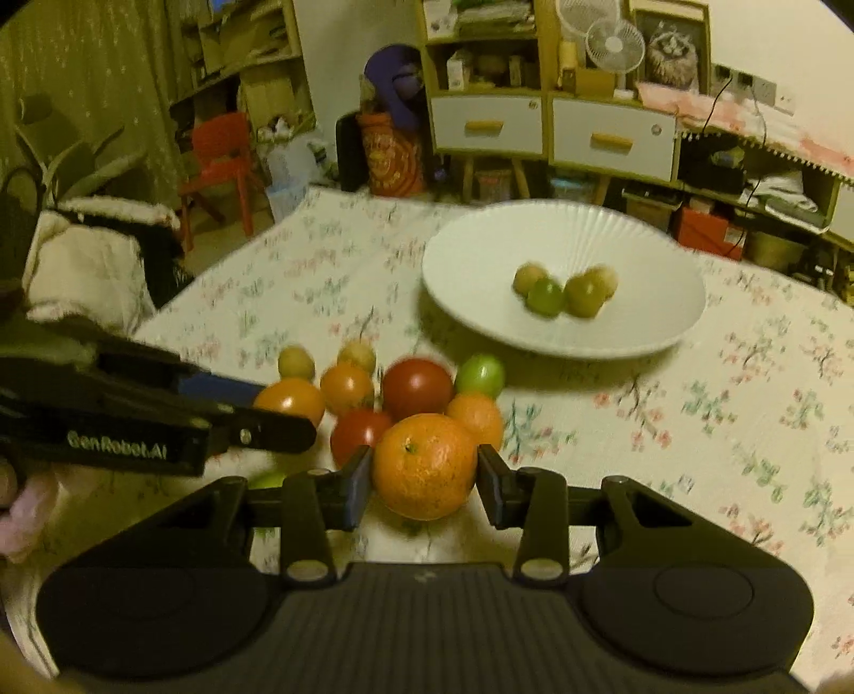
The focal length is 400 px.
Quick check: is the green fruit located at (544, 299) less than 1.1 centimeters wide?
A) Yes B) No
B
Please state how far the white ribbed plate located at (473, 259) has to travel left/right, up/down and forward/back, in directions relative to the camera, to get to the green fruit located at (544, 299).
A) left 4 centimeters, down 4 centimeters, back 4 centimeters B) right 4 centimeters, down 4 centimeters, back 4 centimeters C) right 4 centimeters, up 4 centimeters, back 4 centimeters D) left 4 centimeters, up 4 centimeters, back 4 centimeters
B
